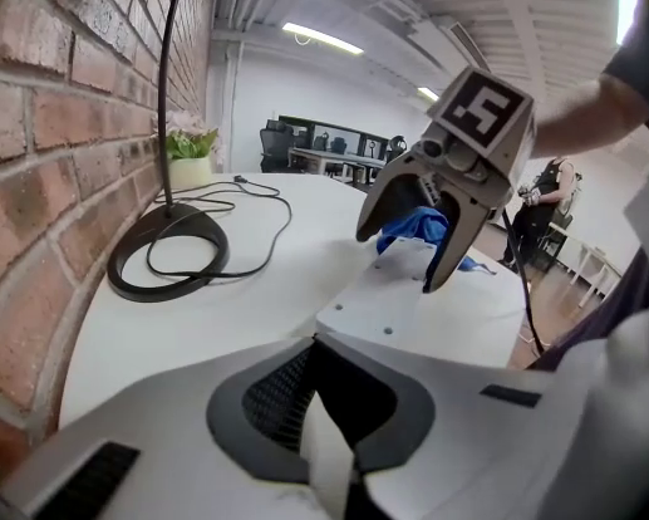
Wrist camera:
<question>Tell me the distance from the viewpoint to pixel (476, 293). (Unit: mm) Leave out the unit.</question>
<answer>227</answer>
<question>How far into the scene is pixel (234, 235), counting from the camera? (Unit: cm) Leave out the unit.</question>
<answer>25.1</answer>
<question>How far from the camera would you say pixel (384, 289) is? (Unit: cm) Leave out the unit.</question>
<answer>15.8</answer>
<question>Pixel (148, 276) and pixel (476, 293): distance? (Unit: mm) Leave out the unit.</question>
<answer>399</answer>
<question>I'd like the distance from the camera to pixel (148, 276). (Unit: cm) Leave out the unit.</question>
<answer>15.1</answer>
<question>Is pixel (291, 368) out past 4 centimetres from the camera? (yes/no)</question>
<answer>yes</answer>
